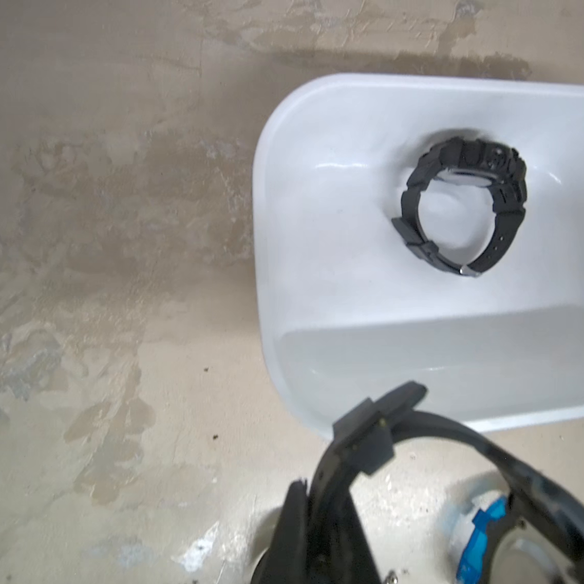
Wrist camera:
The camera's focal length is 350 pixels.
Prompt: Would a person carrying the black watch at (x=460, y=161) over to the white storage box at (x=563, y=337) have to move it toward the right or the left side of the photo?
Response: right

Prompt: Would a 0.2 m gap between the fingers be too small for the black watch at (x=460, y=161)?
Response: no

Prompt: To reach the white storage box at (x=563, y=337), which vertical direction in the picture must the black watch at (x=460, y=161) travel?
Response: down

